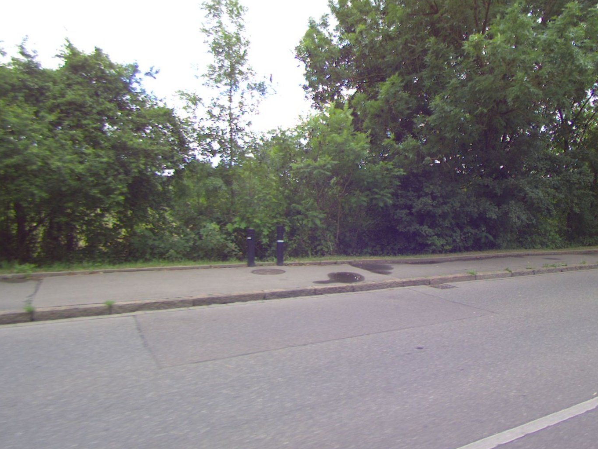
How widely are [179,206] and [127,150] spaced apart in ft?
8.13

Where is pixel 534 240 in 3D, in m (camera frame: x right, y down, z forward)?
(9.90, 0.65, 17.40)

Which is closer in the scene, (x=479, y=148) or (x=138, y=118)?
(x=138, y=118)

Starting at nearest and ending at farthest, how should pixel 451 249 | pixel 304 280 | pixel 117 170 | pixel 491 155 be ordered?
1. pixel 304 280
2. pixel 117 170
3. pixel 451 249
4. pixel 491 155

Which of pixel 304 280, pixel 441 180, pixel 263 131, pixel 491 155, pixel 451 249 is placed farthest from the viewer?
pixel 491 155

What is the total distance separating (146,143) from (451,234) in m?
9.88

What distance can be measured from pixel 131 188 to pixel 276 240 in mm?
3499

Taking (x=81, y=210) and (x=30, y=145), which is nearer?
(x=30, y=145)

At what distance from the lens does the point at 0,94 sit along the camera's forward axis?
850cm

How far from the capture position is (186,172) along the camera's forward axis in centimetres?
1120

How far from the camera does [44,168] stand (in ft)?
29.2

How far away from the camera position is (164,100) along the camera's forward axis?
1049 cm

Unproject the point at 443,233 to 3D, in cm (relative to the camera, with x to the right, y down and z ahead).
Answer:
(475, 30, 1386)

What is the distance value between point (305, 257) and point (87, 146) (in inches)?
204

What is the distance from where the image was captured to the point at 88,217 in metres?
9.83

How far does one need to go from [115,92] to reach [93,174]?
189 cm

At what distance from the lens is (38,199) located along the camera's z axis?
8769mm

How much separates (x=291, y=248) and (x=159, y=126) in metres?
4.75

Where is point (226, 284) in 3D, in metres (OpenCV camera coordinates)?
(-1.22, 0.99, 7.59)

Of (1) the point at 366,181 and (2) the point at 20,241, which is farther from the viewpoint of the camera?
(1) the point at 366,181

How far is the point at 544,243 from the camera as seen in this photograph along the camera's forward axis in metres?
17.4

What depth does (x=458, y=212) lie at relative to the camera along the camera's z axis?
46.4ft

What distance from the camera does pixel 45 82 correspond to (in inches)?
372
